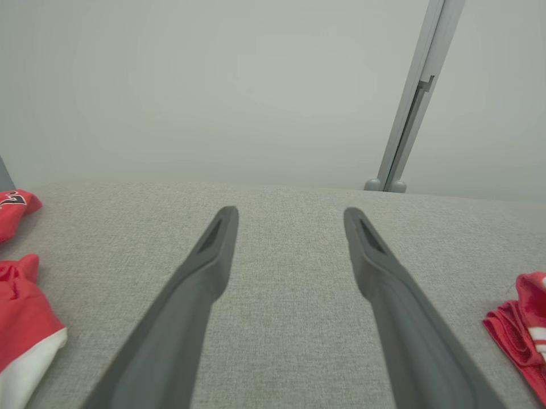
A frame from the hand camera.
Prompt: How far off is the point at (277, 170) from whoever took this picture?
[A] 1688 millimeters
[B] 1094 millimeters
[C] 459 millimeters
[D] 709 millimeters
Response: [D] 709 millimeters

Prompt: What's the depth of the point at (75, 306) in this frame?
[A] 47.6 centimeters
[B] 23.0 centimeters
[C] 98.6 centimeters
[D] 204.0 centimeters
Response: [B] 23.0 centimeters

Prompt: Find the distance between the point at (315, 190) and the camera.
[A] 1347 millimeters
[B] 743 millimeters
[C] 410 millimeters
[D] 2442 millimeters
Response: [C] 410 millimeters

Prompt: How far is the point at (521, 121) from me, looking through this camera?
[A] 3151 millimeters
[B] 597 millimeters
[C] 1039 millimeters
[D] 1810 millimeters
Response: [B] 597 millimeters

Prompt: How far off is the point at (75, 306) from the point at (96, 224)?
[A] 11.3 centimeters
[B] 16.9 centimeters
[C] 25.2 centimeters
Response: [A] 11.3 centimeters

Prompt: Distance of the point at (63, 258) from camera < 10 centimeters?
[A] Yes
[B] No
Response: [B] No

